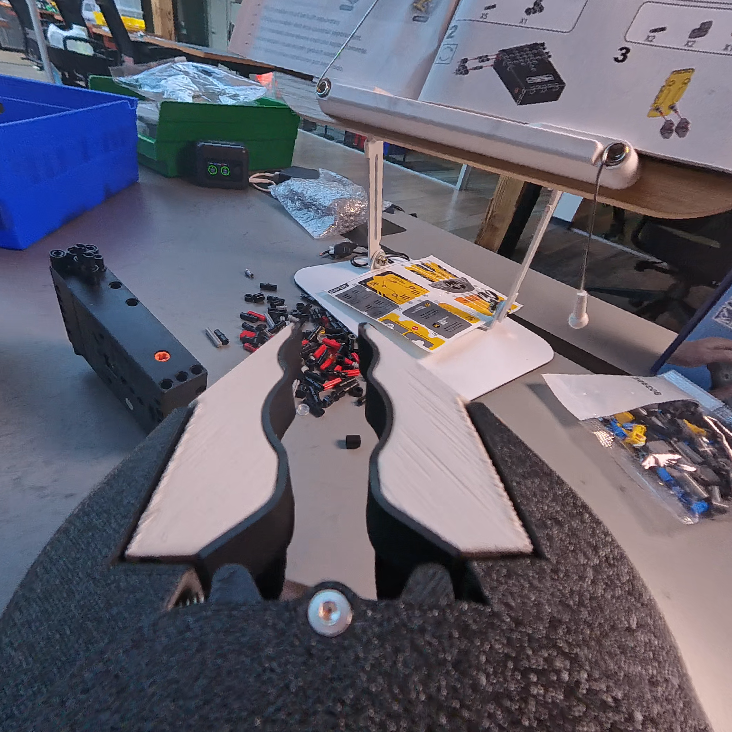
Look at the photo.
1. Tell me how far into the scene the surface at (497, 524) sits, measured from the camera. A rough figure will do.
3 inches
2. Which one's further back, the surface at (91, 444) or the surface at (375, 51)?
the surface at (375, 51)
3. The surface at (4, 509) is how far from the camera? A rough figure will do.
6 inches
